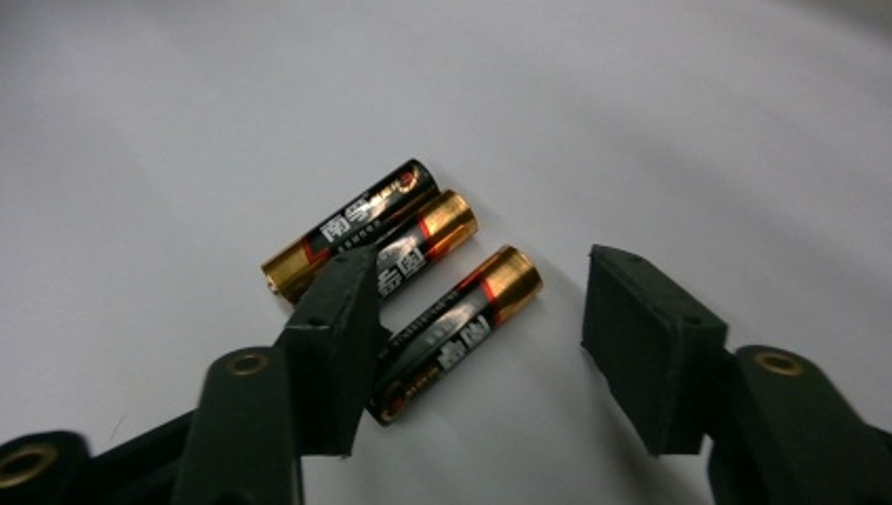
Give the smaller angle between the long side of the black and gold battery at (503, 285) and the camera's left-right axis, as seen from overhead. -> 40°
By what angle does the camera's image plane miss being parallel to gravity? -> 61°
